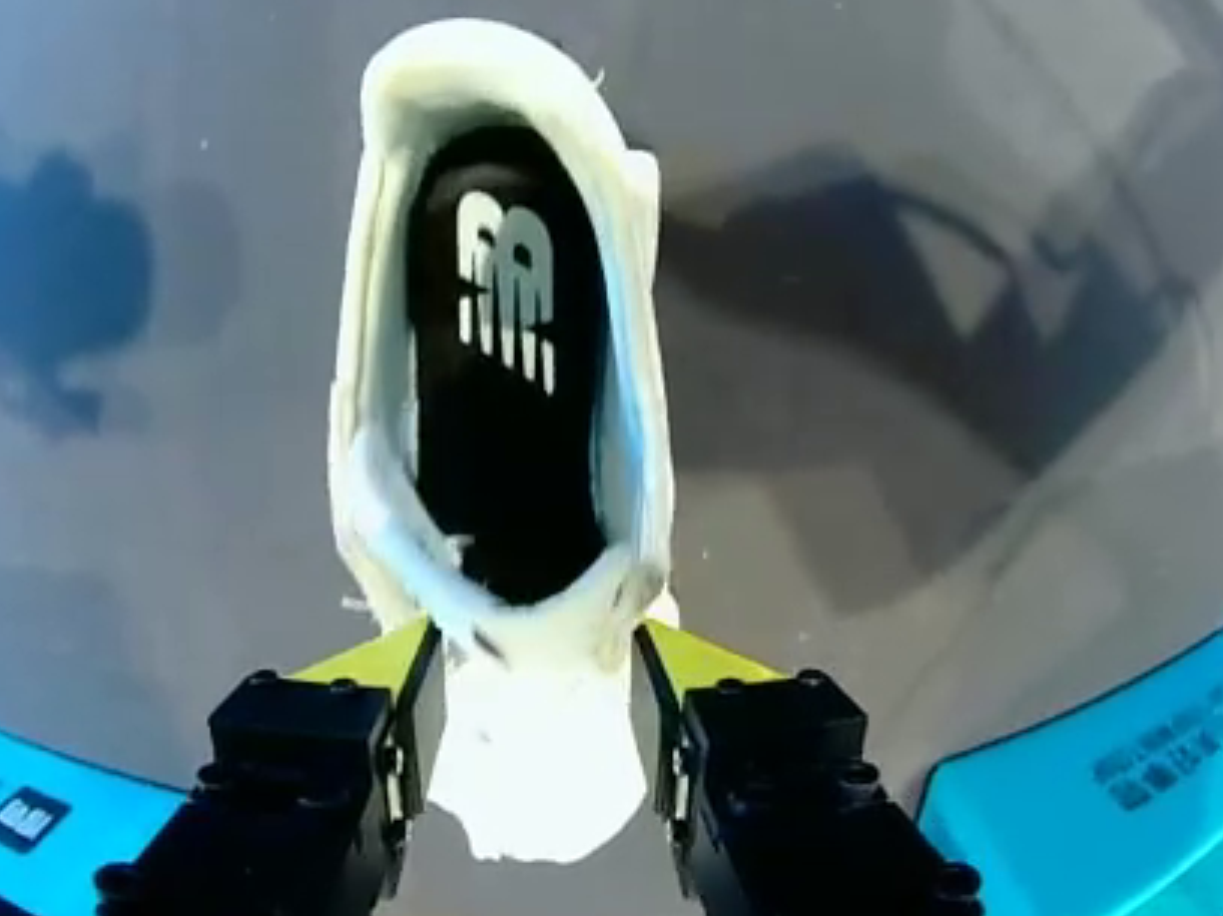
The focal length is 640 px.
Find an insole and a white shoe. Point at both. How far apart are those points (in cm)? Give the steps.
Insole: at (503, 253), depth ≈ 18.7 cm
White shoe: at (497, 424), depth ≈ 19.5 cm
Offset across the image ≈ 5.1 cm
Depth offset = 19.5 - 18.7 = 0.8 cm
Distance = √(offset across the image² + depth offset²) = √(5.1² + 0.8²) = 5.2 cm
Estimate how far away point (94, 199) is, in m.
0.24
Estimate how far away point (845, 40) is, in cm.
20.8
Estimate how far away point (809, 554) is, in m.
0.23
